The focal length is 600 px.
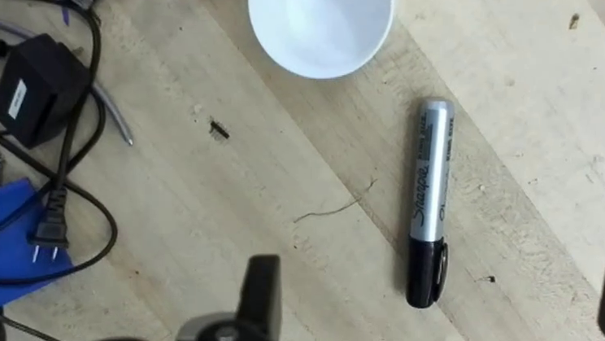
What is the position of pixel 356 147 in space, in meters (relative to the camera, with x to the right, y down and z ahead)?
(0.036, -0.015, 0.396)

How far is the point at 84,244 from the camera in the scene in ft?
1.506

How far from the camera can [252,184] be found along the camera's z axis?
419 millimetres

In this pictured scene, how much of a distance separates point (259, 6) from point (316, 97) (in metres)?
0.101

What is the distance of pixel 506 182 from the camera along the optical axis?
14.97 inches

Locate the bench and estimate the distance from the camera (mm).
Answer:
[572, 181], 371 mm

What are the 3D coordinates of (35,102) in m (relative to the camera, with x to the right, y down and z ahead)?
(-0.167, -0.042, 0.387)

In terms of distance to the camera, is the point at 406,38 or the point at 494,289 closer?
the point at 406,38

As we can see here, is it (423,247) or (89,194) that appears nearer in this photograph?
(423,247)

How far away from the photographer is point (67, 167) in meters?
0.441

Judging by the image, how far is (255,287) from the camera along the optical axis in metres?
0.135

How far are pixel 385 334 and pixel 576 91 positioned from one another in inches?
8.22

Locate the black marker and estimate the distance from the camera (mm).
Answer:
[430, 194], 370 mm

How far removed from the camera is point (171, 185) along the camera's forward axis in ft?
1.417

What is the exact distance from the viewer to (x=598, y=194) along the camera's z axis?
369 mm

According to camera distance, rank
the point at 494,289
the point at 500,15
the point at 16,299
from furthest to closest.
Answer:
the point at 16,299, the point at 494,289, the point at 500,15

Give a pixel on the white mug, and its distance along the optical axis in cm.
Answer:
(321,2), 36.4 cm

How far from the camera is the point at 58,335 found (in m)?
0.487

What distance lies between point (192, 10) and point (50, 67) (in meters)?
0.094

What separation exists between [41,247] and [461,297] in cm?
30.4
